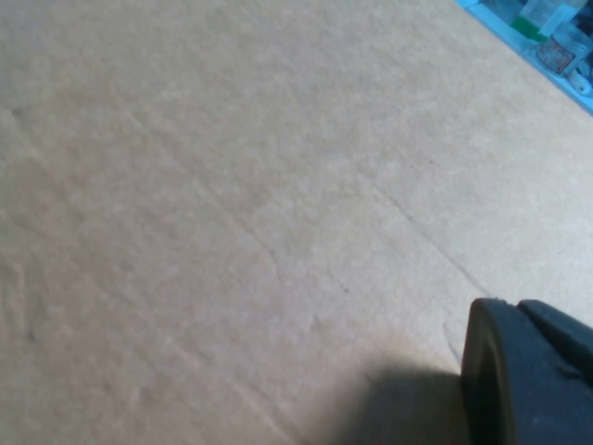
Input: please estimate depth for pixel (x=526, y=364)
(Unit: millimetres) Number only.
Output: 89
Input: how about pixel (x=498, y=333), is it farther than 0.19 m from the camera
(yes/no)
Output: no
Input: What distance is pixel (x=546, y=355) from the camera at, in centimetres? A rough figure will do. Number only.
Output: 9
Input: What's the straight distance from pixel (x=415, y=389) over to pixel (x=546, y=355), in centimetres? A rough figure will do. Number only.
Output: 3
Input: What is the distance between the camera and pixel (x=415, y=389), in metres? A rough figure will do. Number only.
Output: 0.11
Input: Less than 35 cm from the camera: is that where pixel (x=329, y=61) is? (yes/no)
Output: yes
